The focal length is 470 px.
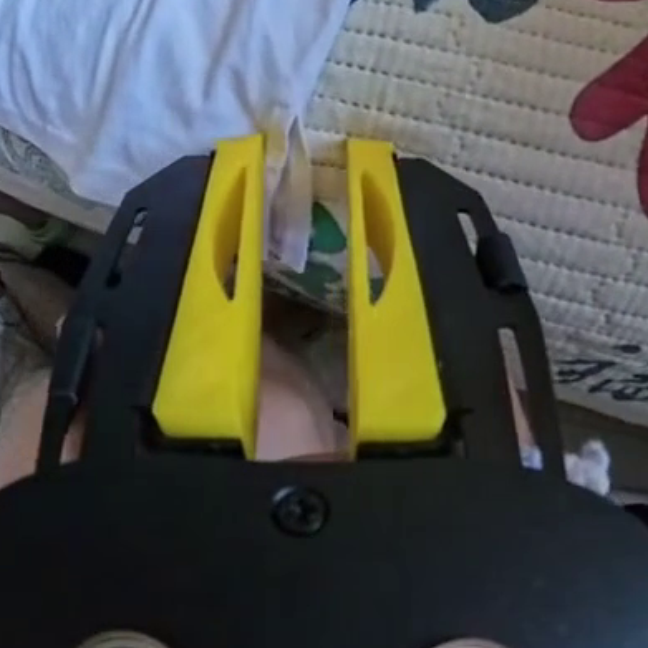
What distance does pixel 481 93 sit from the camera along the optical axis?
0.15 metres

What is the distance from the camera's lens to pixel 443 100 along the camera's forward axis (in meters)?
0.16

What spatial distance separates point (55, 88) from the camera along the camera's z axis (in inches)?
8.21

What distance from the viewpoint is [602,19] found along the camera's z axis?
0.14m

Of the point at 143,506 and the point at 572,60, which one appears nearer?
the point at 143,506

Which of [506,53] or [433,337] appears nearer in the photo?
[433,337]

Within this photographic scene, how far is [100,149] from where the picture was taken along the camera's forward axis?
212mm

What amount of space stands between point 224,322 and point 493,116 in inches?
5.34

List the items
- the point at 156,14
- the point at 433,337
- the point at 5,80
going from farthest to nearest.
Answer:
1. the point at 5,80
2. the point at 156,14
3. the point at 433,337

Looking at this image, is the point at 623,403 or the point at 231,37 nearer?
the point at 231,37

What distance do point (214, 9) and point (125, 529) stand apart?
203 mm

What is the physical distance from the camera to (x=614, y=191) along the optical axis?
0.507 feet

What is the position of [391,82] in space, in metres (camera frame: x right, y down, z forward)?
(0.027, -0.091, 0.160)

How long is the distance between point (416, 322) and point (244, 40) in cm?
15.6

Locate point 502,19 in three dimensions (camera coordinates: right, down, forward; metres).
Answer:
(0.073, -0.112, 0.146)

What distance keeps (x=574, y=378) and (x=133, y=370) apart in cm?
23.1

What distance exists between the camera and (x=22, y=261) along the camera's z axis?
27.81 inches

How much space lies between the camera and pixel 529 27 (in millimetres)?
145

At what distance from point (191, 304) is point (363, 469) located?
0.04 metres

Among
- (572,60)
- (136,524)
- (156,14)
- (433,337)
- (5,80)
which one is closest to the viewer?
(136,524)

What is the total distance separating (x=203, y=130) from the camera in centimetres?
18.7

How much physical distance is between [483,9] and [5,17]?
277mm

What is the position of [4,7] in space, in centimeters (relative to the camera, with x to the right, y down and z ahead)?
(-20.4, -17.7, 19.8)
